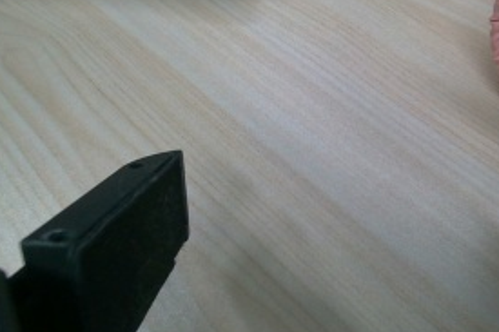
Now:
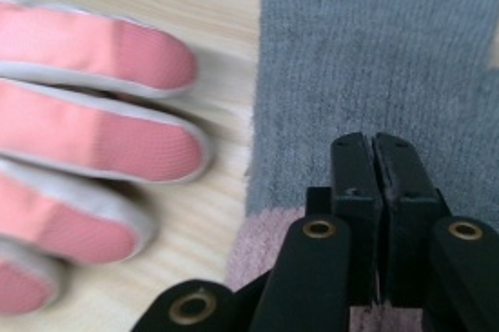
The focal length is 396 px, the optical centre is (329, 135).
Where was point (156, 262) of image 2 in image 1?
out of view
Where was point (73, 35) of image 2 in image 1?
out of view
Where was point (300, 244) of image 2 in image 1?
on the gripper
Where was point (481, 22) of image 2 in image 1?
out of view
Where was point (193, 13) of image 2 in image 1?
out of view
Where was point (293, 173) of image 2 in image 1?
out of view
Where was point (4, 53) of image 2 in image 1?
out of view
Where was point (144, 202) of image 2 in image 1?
out of view
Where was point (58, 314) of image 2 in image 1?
out of view
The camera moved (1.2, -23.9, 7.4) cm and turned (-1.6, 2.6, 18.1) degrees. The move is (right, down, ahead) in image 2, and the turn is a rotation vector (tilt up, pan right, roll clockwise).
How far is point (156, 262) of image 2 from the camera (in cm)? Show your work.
Same point in image 1: out of view, so can't triangulate
Depth by eye ≈ 14.8 cm
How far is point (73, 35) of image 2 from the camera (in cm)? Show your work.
Same point in image 1: out of view, so can't triangulate
Depth by eye ≈ 13.7 cm
